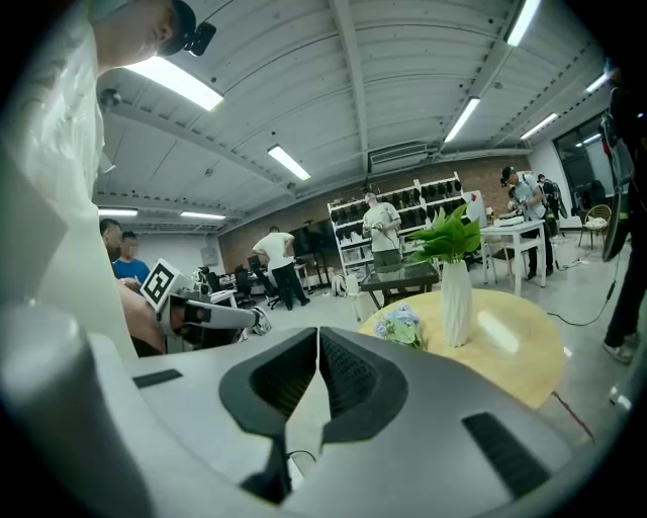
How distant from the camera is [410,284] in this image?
1.050 meters

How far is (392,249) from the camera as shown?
200.3cm

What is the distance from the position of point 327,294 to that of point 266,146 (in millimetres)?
3185

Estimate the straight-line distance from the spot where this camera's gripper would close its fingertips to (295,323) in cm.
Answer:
249.2

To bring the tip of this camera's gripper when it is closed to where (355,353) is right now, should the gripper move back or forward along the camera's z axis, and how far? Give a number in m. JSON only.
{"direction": "back", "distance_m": 0.035}

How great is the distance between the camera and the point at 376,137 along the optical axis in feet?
7.960

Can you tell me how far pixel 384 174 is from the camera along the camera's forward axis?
3.460 m

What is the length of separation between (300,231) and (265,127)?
98.23 inches

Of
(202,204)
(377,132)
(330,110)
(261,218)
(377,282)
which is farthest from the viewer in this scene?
(261,218)

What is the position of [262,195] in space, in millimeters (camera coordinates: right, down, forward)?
(-1626, -1563, 3877)

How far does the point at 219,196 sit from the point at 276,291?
264.8 centimetres

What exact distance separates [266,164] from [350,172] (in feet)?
6.939

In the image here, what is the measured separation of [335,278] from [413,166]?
3362 mm

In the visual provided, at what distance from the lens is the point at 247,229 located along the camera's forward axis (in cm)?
472.2

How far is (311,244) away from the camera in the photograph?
3.853m

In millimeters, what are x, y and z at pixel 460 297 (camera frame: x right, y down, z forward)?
(292, 95, 251)

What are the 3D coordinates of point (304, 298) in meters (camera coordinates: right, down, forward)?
(-0.358, 0.957, 3.095)

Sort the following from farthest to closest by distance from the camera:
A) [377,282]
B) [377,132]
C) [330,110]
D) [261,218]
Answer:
1. [261,218]
2. [377,132]
3. [330,110]
4. [377,282]

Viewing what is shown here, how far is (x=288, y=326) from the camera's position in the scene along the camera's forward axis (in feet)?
7.392

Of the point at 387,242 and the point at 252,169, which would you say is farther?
the point at 252,169

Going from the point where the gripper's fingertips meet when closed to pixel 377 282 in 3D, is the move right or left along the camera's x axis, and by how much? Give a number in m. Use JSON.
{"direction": "right", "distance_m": 0.462}

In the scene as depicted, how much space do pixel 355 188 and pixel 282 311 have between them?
133.37 inches

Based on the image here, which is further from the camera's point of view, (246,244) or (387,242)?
(246,244)

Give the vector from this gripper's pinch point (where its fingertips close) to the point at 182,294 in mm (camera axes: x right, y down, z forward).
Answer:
(-196, 8, 66)

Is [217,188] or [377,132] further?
[217,188]

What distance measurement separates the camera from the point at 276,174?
3072mm

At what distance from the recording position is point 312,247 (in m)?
3.860
